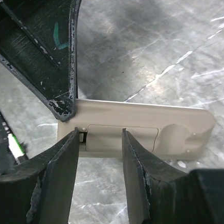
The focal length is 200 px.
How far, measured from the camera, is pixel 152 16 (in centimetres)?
22.1

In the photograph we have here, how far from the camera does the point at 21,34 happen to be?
0.406 ft

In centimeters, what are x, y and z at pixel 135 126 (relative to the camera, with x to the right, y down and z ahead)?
(1.9, 1.2, 15.9)

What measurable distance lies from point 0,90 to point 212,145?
24.7 centimetres

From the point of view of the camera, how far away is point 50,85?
0.135 m

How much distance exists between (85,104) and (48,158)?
0.065m

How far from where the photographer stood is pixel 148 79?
0.215 metres

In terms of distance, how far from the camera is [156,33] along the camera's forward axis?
218 mm

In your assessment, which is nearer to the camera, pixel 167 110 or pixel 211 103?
pixel 167 110

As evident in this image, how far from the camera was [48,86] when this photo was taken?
135 millimetres

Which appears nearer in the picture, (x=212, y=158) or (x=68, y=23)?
(x=68, y=23)

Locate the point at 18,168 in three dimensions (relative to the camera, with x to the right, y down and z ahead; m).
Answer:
(-0.038, 0.023, 0.080)

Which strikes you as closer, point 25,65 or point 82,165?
point 25,65

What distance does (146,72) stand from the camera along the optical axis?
0.216 metres

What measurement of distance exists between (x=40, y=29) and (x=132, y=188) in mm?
109

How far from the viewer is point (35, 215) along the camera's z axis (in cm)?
6.5

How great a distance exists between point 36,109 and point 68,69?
117mm
